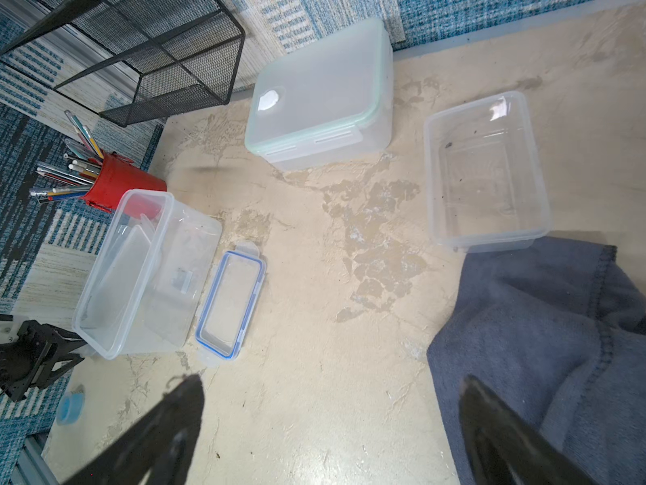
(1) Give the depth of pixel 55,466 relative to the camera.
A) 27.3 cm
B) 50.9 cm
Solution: B)
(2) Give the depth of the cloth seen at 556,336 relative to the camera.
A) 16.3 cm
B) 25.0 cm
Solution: A)
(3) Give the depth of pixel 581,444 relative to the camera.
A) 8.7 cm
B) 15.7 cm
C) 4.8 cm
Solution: B)
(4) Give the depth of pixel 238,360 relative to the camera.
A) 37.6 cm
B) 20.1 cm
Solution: A)
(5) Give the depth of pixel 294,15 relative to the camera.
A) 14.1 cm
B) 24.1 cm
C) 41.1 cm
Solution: C)
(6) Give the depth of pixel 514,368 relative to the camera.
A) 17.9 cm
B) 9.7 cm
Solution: A)
